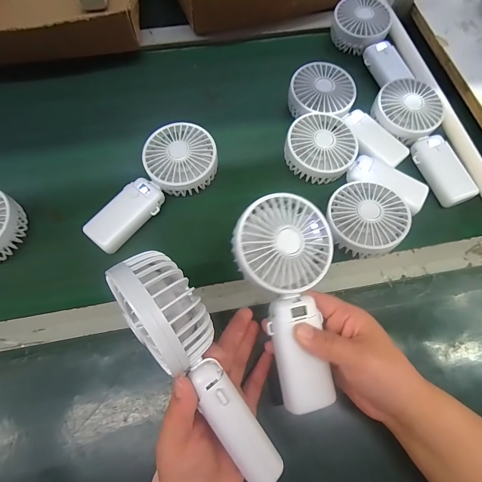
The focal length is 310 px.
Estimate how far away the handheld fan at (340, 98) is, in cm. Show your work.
Edges: (288, 89), (408, 149)
True span ~ 18.3 cm
Apparent span = sqrt((408 - 288)**2 + (149 - 89)**2) = 134 px
Distance = focal length * true span / apparent span = 310 * 18.3 / 134 = 42.3 cm
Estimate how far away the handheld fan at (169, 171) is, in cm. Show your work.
Edges: (82, 230), (212, 137)
True span ~ 19.2 cm
Apparent span = sqrt((212 - 82)**2 + (230 - 137)**2) = 160 px
Distance = focal length * true span / apparent span = 310 * 19.2 / 160 = 37.2 cm
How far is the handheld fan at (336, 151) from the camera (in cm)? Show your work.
Edges: (284, 140), (428, 189)
True span ~ 19.2 cm
Apparent span = sqrt((428 - 284)**2 + (189 - 140)**2) = 152 px
Distance = focal length * true span / apparent span = 310 * 19.2 / 152 = 39.2 cm
